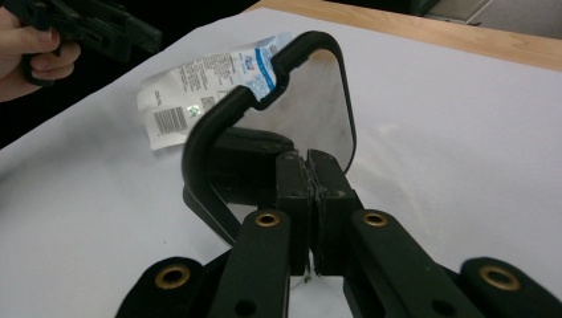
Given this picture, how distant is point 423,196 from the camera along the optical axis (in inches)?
8.63

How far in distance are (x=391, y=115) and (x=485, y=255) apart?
0.14 meters

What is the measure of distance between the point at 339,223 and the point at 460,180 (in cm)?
18.7

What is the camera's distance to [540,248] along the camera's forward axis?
17.8 centimetres

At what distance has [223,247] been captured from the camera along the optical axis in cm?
23.4

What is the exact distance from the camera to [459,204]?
0.684ft

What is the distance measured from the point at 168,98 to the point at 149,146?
6.4cm

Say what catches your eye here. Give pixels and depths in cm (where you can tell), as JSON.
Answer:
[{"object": "packet", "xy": [199, 90], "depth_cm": 33.5}, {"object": "lid", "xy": [285, 125]}]

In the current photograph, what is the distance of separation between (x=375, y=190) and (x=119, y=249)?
0.755ft

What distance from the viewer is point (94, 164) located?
1.135 feet

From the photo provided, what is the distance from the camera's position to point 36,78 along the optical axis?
299mm

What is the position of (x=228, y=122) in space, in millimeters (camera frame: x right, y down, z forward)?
(-17, -12, 95)

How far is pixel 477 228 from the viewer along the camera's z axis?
0.20m

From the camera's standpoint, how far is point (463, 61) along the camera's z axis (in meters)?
0.31

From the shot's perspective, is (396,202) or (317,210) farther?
(396,202)

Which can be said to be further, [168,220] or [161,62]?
[161,62]

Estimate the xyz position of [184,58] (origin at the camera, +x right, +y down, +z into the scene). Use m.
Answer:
(-0.154, -0.164, 0.466)

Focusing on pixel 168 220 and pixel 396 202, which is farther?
pixel 168 220
